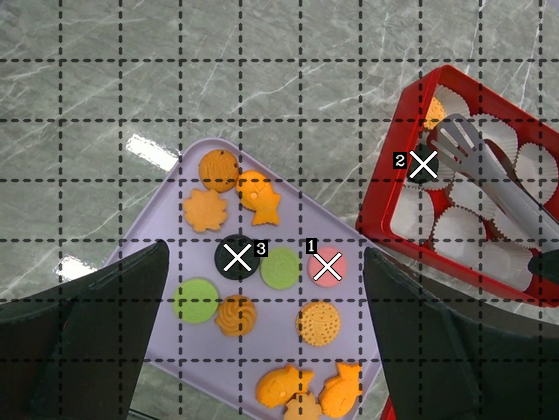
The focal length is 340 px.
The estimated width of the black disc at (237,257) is five centimetres.
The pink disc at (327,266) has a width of four centimetres.
